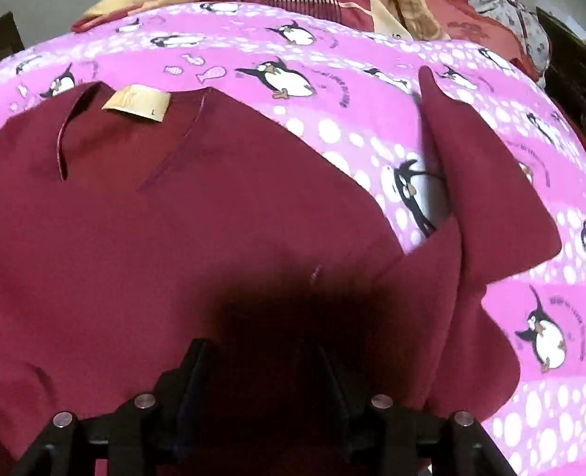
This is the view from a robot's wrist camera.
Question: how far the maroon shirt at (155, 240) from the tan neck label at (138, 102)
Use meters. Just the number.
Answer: 0.088

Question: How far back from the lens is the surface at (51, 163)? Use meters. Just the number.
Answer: 0.143

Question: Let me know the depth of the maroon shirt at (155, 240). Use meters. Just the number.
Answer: 0.129

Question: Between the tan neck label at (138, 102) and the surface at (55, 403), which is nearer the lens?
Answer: surface at (55, 403)

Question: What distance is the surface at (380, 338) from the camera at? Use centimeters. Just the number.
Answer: 11.1

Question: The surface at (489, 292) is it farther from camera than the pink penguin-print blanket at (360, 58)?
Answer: No.

